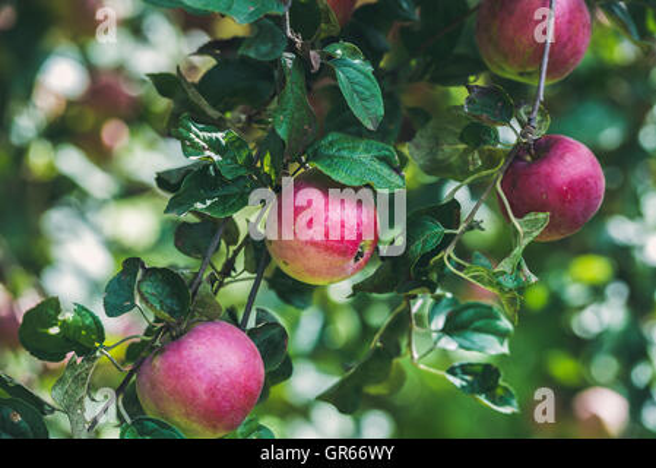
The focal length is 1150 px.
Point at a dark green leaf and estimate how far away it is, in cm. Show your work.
Location: (370, 364)
Opposite edges: (336, 407), (408, 315)
Size in pixels = sqrt((408 - 336)^2 + (407 - 315)^2) = 117 px
Real size: about 7.4 cm
Depth = focal length * real size / size in pixels = 1150 * 7.4 / 117 = 72.7 cm
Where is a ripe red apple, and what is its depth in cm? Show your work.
Location: (203, 380)
Opposite edges: (142, 405), (260, 357)
Size in pixels = sqrt((260 - 142)^2 + (405 - 357)^2) = 127 px
Real size: about 6.7 cm
Depth = focal length * real size / size in pixels = 1150 * 6.7 / 127 = 60.7 cm
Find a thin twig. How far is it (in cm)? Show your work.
Location: (124, 383)
Opposite edges: (88, 432), (164, 328)
Size in pixels = sqrt((164 - 88)^2 + (432 - 328)^2) = 129 px
Real size: about 6.7 cm
Depth = focal length * real size / size in pixels = 1150 * 6.7 / 129 = 59.7 cm
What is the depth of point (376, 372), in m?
0.730
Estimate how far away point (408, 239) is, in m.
0.637
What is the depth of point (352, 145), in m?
0.603
